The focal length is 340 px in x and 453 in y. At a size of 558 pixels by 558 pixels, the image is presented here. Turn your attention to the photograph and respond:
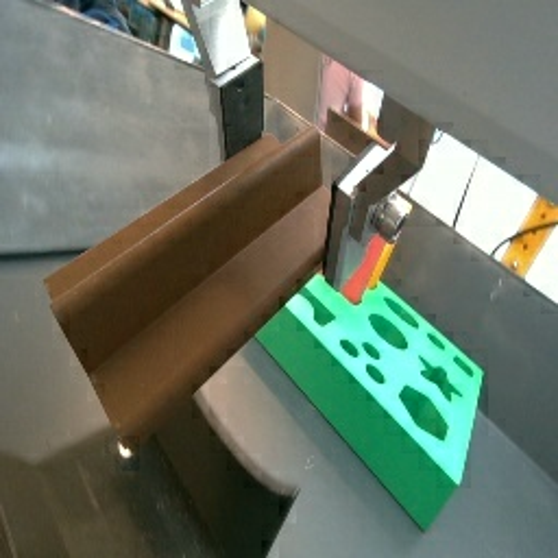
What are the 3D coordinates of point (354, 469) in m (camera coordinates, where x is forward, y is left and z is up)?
(0.310, -0.075, -0.131)

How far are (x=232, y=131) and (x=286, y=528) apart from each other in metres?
0.211

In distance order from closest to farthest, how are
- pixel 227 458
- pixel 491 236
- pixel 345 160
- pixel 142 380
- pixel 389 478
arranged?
pixel 142 380, pixel 227 458, pixel 389 478, pixel 345 160, pixel 491 236

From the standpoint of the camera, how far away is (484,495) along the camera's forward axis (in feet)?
1.196

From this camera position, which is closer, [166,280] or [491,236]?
[166,280]

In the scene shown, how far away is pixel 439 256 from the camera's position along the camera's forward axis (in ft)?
1.727

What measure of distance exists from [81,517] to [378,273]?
15.59 inches

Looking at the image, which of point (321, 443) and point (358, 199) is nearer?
point (358, 199)

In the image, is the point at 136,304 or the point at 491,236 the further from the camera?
the point at 491,236

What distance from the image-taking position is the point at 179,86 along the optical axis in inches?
19.32

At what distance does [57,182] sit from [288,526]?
0.323 meters

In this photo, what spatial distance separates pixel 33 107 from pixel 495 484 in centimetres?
58.3

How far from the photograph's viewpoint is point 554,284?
1206mm

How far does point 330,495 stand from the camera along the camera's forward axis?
280 millimetres

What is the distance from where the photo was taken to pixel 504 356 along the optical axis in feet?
1.568

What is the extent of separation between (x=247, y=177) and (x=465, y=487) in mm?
375

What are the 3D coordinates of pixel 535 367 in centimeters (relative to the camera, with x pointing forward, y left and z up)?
(45.9, -35.8, -9.1)

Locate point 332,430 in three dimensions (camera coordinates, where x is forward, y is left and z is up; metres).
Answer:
(0.334, -0.059, -0.112)

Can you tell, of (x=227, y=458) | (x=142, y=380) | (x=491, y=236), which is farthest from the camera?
(x=491, y=236)

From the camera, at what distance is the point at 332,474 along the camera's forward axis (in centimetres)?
29.6

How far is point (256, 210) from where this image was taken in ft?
0.410

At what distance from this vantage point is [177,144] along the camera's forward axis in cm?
47.0

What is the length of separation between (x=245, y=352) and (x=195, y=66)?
0.356 meters
